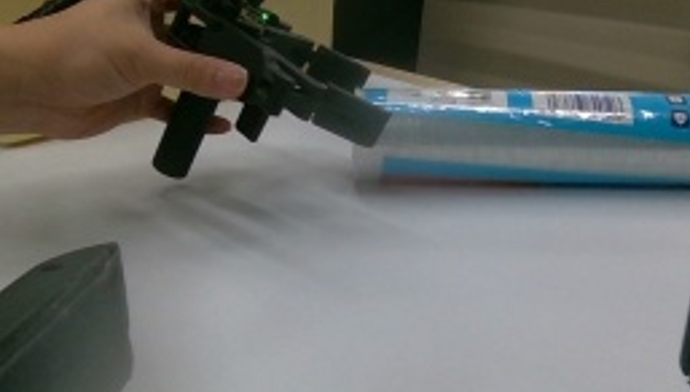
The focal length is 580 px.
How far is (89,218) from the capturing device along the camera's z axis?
34.7 centimetres

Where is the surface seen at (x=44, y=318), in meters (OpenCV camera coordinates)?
(-0.036, 0.014, 0.068)

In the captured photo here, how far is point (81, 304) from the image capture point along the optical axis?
7.5cm

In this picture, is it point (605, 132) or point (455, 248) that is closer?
point (455, 248)

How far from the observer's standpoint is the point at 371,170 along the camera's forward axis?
0.37m

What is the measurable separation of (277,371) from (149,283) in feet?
0.31

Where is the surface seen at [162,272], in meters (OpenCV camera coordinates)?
(-0.092, 0.039, 0.294)

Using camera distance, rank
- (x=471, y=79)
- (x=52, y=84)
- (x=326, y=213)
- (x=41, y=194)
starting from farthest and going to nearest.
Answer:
(x=471, y=79)
(x=41, y=194)
(x=326, y=213)
(x=52, y=84)

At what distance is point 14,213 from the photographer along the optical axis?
353 mm

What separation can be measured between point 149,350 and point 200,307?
0.108 feet

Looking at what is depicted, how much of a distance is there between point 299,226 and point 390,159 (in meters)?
0.07

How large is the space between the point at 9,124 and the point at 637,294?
0.32m

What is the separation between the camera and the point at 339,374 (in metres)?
0.23

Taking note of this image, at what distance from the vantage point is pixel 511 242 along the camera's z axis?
31.7cm

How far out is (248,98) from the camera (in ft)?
1.02

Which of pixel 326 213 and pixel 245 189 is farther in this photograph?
pixel 245 189

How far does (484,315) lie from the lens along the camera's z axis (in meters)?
0.26

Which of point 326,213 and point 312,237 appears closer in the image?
point 312,237

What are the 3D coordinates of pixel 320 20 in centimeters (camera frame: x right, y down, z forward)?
(-2.4, -17.3, 58.6)

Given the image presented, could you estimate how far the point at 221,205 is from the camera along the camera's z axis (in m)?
0.36

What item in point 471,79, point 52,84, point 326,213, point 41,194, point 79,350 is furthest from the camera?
point 471,79

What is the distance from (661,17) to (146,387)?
1.54m

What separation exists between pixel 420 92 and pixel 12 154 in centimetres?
30.4
